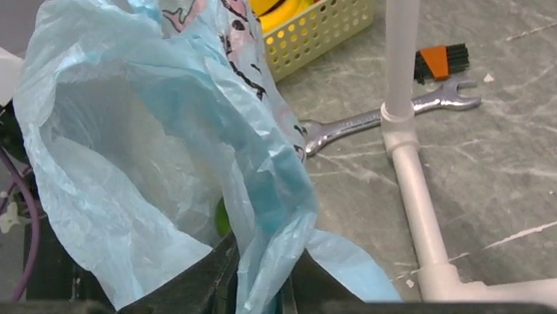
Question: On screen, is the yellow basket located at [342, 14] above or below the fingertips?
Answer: Above.

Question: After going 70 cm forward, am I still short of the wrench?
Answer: No.

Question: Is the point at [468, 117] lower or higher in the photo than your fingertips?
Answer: Higher.

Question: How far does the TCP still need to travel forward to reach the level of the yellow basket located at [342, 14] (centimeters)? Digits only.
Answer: 41.1

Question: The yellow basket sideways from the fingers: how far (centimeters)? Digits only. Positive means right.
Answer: +7.9

